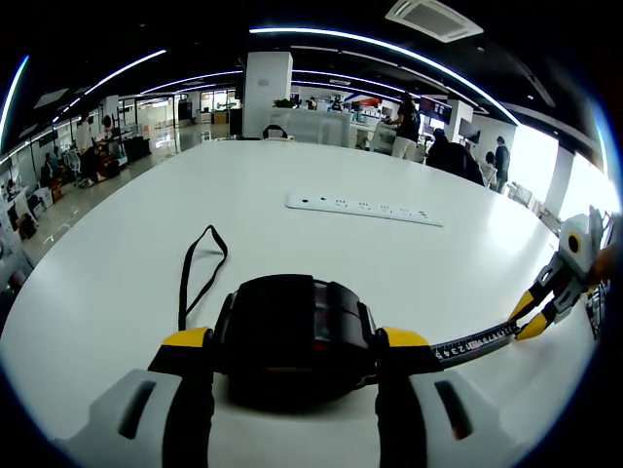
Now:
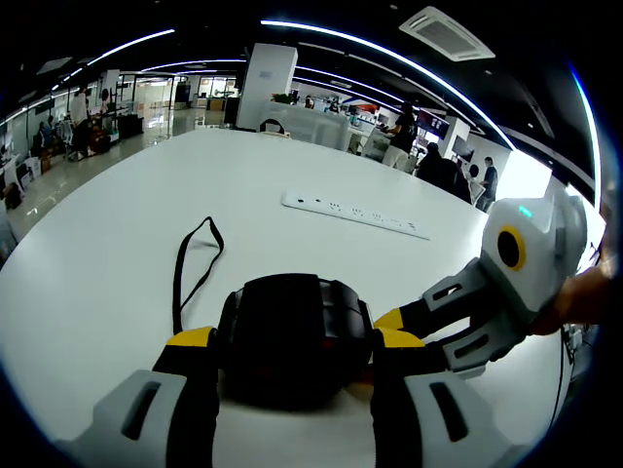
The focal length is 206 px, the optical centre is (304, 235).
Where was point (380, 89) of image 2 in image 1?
[378, 81]
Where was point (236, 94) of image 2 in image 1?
[238, 105]
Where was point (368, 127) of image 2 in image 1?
[373, 121]
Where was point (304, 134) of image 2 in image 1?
[308, 135]
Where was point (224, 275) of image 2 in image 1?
[229, 280]
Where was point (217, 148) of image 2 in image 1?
[221, 160]
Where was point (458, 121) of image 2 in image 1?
[460, 103]
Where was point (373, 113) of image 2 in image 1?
[376, 107]
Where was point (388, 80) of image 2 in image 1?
[386, 72]
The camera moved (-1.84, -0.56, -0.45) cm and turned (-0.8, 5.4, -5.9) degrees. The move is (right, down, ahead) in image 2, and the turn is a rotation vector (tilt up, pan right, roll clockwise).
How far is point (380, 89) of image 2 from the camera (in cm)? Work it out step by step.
Match in image 1: (378, 81)
Lens distortion: too large to triangulate
Depth ≈ 472.2 cm
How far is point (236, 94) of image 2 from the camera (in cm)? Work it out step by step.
Match in image 1: (238, 105)
Lens distortion: too large to triangulate
Depth ≈ 447.7 cm
